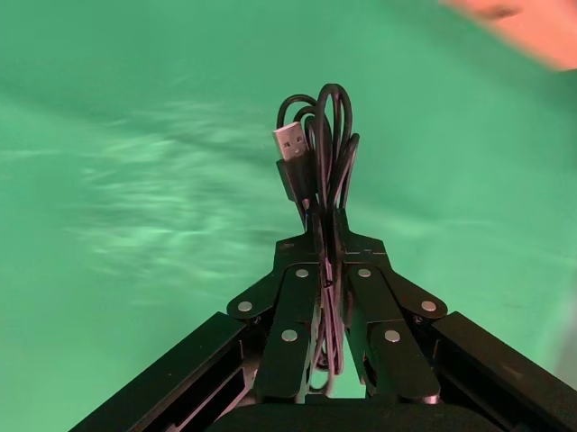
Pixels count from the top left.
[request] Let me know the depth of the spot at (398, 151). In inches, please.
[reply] about 11.5 in
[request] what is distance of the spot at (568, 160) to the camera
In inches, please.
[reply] about 12.9 in
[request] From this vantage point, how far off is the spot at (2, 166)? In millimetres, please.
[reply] about 238 mm
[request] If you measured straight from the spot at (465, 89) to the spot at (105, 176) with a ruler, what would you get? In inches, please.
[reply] about 10.4 in
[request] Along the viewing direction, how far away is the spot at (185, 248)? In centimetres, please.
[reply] about 26.8 cm
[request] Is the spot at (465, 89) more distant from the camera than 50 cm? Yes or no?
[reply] no
